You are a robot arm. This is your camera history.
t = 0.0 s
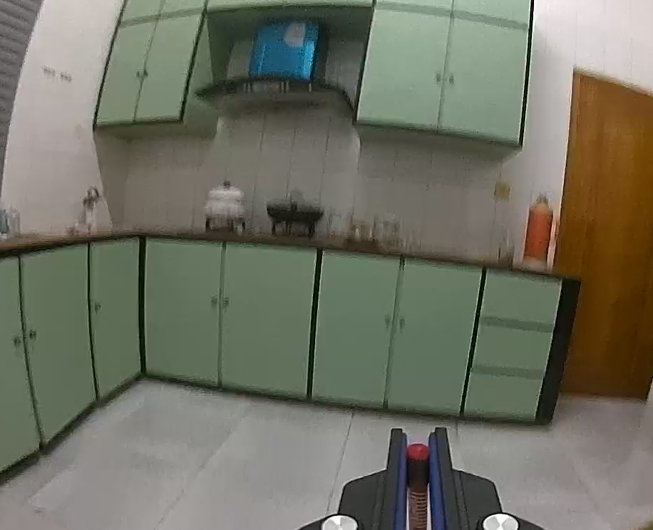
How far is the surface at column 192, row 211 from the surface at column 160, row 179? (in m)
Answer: approx. 0.33 m
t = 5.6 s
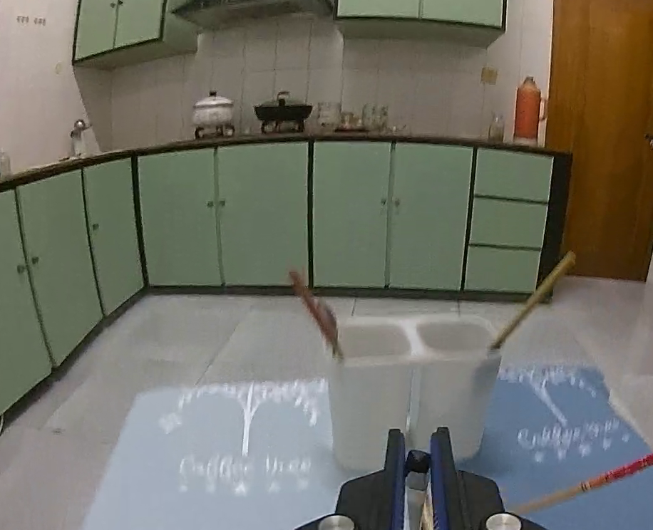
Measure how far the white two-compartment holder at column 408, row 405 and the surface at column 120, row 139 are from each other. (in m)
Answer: approx. 2.84 m
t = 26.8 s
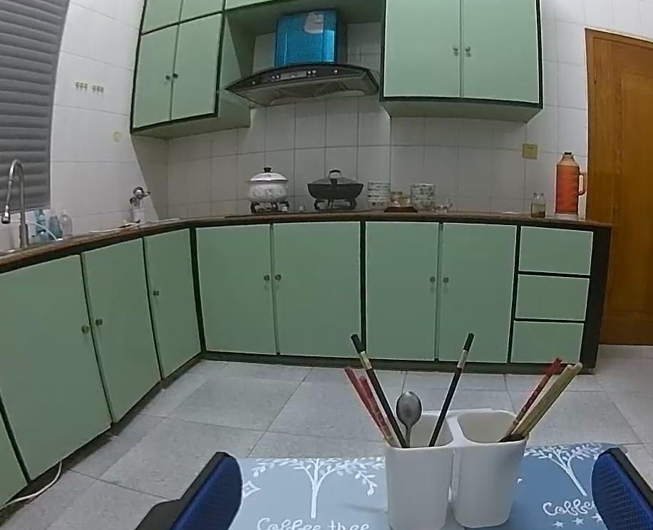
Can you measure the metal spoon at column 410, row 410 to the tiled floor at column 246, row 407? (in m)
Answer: approx. 1.52 m
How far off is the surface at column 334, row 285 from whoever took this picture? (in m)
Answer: approx. 2.15 m
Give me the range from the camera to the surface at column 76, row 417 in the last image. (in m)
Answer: approx. 1.38 m
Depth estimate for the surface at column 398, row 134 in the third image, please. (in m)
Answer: approx. 2.48 m
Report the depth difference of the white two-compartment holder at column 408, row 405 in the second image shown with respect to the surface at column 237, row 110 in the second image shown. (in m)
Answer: approx. -2.10 m
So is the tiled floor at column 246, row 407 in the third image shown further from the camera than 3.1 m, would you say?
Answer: no
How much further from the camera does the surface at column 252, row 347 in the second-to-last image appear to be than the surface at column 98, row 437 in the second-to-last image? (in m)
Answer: approx. 0.52 m
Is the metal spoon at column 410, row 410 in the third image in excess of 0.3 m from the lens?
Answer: yes
